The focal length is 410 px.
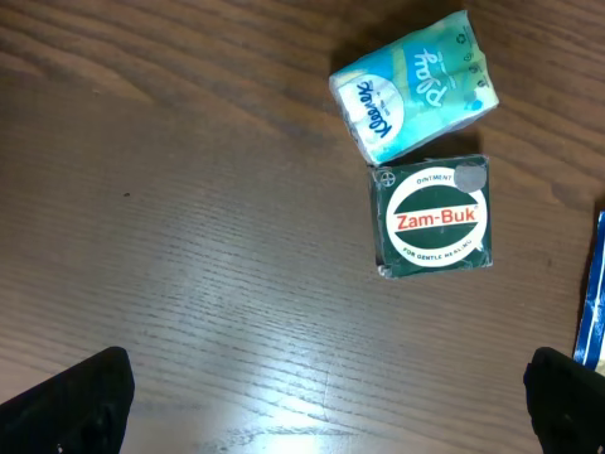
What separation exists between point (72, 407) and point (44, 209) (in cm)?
20.5

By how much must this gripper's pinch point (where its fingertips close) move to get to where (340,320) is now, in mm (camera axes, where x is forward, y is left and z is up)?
(164, -20, -26)

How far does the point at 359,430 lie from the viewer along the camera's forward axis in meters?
0.274

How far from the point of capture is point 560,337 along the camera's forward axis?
25.8cm

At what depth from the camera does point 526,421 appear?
10.66 inches

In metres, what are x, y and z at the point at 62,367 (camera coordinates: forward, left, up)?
(0.268, 0.153, -0.090)

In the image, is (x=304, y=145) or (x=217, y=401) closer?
(x=304, y=145)

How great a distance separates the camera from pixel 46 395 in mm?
74

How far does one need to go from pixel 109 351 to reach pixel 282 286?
16.5 centimetres

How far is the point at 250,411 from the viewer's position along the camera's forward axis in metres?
0.272

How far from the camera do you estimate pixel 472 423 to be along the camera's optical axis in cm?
27.2

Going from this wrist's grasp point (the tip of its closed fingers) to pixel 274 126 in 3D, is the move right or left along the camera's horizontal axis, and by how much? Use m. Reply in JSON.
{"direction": "left", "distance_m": 0.021}

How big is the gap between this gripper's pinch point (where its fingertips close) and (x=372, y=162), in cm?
14.0

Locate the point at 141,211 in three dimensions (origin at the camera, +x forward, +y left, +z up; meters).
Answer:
(0.247, 0.095, 0.009)

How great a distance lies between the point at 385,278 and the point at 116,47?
0.665 feet

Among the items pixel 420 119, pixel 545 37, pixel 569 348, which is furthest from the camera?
pixel 569 348

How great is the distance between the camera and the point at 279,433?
0.275 metres

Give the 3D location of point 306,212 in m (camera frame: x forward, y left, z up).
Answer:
(0.246, -0.003, 0.009)

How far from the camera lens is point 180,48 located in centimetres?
22.9

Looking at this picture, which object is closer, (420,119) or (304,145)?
(420,119)

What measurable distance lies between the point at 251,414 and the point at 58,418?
217 millimetres

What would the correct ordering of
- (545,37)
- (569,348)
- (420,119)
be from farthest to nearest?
(569,348) → (545,37) → (420,119)

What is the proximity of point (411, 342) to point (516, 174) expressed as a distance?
12.3cm

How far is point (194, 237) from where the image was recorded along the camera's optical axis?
25.0cm

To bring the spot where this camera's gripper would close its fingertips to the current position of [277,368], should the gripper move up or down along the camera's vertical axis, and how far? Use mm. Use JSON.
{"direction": "down", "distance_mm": 58}

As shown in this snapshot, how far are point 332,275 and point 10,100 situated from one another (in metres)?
0.208
